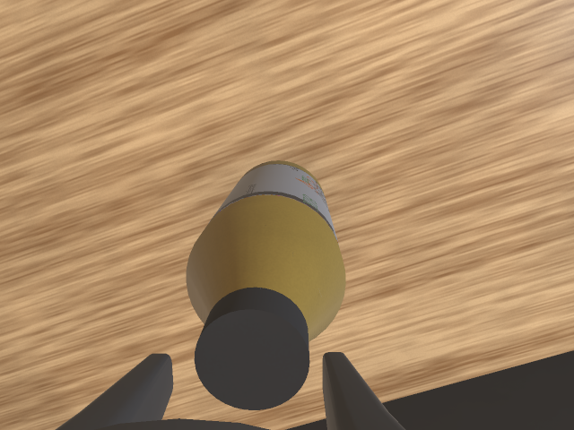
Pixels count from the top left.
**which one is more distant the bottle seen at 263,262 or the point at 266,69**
I think the point at 266,69.

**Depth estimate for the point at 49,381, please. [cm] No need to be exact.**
The depth is 31 cm.

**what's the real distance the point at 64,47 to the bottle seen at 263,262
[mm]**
It comes to 201 mm.

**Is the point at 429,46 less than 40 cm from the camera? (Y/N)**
Y

